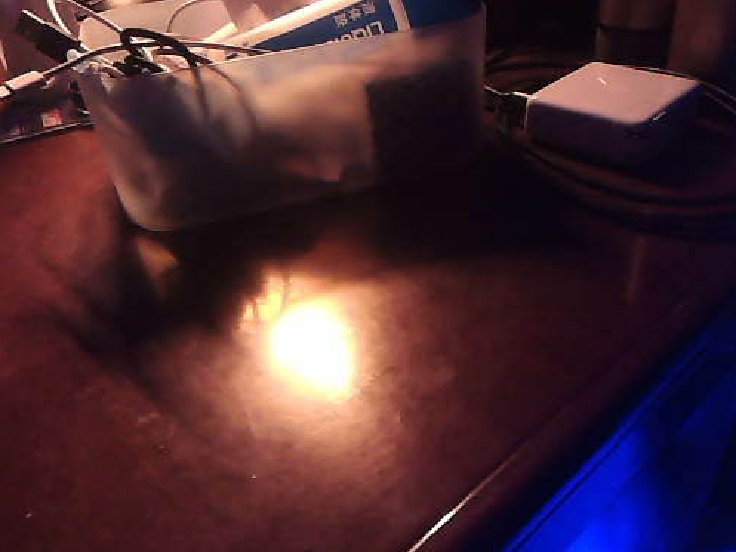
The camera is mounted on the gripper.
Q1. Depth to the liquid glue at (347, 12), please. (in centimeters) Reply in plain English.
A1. The camera sees the liquid glue at (347, 12) at a depth of 36.7 cm.

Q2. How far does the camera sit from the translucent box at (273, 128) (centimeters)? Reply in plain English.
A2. Relative to the camera, the translucent box at (273, 128) sits at a depth of 36.1 cm.

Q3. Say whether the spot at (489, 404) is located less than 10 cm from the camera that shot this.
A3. No.

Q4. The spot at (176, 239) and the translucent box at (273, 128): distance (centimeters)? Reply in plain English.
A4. Going straight from the spot at (176, 239) to the translucent box at (273, 128) covers 8.0 cm.

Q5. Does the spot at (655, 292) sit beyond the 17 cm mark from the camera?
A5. Yes.

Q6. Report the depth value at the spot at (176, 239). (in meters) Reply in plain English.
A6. The distance from the camera to the spot at (176, 239) is 0.371 m.

